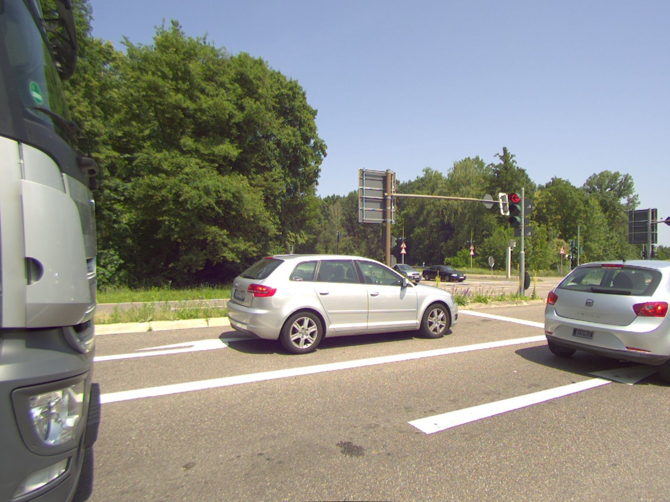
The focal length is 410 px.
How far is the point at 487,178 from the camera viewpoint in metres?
75.7

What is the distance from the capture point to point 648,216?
36.9m

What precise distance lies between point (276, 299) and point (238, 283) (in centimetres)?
76

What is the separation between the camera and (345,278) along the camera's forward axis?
22.6 ft

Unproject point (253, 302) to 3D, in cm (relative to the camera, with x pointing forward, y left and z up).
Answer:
(584, 113, -70)

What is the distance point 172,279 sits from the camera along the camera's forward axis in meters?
25.4

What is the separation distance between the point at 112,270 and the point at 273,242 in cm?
1075

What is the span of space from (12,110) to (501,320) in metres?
8.98

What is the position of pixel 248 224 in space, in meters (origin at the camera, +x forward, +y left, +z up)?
(25.12, 5.21, 1.52)

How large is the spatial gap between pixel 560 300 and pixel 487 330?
2.31 m

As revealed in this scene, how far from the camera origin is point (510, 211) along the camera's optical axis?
1341 cm

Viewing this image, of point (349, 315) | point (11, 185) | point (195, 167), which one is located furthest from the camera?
point (195, 167)

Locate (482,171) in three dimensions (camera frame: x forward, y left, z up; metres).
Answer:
(74.26, -26.83, 13.91)

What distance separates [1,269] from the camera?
5.29ft

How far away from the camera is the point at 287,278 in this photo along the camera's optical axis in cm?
598

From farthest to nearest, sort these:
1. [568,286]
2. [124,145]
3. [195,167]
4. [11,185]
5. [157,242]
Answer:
[157,242] → [124,145] → [195,167] → [568,286] → [11,185]

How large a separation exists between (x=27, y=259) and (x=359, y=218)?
71.8 feet

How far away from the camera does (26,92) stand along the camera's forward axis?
5.60ft

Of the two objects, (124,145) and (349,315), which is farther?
(124,145)

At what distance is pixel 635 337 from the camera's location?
184 inches

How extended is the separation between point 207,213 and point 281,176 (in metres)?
6.92

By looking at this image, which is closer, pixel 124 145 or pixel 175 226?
pixel 175 226
